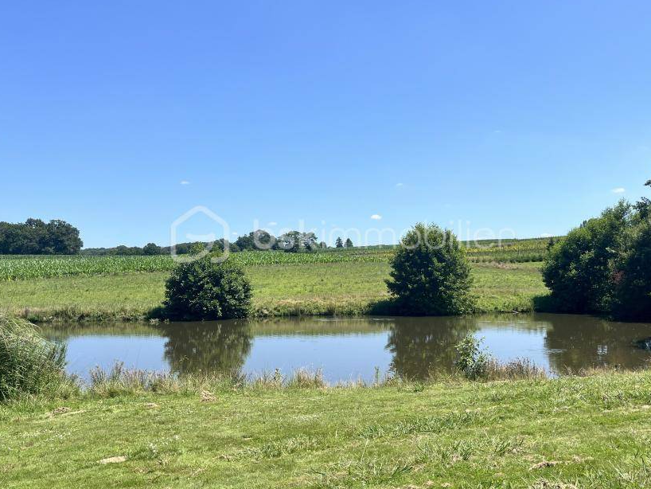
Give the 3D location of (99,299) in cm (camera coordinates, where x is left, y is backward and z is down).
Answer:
(1620, -3809, 391)

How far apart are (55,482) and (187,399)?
5569mm

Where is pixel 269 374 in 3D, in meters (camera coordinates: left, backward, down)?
(1.65, -15.56, 3.85)

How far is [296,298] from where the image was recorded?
38.3 m

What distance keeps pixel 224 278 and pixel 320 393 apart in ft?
76.3

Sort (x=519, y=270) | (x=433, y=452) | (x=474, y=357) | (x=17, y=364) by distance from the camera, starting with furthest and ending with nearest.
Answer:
(x=519, y=270) > (x=474, y=357) > (x=17, y=364) > (x=433, y=452)

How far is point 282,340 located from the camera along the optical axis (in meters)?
27.8

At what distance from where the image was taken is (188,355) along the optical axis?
23.9 m

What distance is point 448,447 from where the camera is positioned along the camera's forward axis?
6.27 meters

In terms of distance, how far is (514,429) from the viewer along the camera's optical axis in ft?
22.6

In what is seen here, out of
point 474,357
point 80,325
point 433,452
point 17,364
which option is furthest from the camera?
point 80,325

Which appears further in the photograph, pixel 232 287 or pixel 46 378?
pixel 232 287

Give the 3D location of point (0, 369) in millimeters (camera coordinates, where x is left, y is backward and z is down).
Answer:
(7341, -12127, 2818)

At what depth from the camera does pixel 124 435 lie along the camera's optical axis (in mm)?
8535

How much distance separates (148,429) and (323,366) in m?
11.7

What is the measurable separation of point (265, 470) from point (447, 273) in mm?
30515

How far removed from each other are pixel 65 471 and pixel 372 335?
22807mm

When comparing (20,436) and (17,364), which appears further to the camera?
(17,364)

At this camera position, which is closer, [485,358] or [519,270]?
[485,358]

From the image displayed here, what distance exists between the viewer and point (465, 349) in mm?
14809

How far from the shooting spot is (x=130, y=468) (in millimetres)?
6678

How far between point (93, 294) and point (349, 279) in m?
21.7

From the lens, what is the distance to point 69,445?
8.06m
